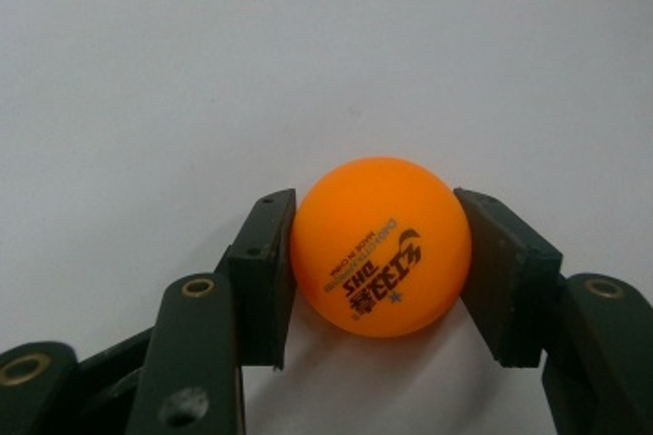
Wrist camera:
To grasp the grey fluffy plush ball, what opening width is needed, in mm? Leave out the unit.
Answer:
no grey fluffy plush ball in view
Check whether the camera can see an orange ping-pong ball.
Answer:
yes
